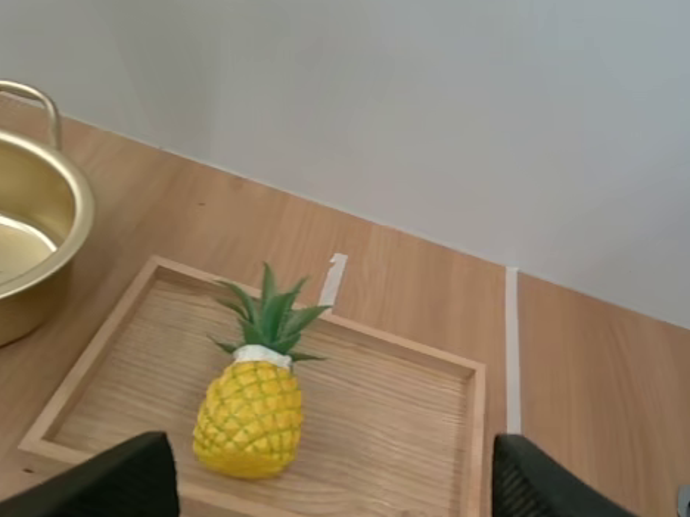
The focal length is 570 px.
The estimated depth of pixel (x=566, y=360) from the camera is 0.481 metres.
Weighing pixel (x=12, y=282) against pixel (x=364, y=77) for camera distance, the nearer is pixel (x=12, y=282).
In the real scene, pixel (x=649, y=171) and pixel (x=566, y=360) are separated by 0.175 metres, point to point.
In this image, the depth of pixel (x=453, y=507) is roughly 0.351 metres.
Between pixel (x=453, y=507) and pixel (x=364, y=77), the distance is 0.329 metres.
